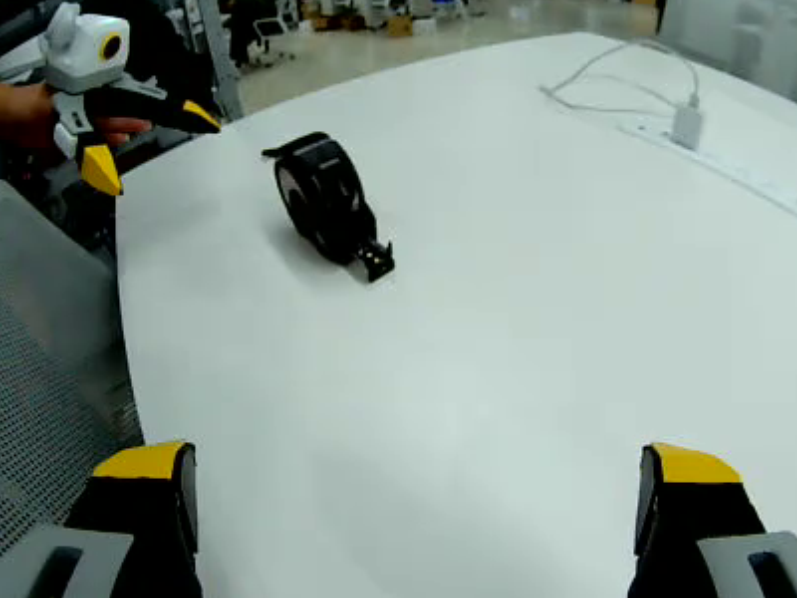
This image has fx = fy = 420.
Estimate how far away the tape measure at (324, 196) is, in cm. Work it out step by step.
Actual span ≈ 9.7 cm
Edges: (298, 141), (354, 259)
Apparent span = sqrt((354 - 298)^2 + (259 - 141)^2) = 131 px
Depth = focal length * actual span / apparent span = 420 * 9.7 / 131 = 31.1 cm
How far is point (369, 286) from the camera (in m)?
0.292
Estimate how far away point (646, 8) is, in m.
4.232
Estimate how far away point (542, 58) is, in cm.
71.6
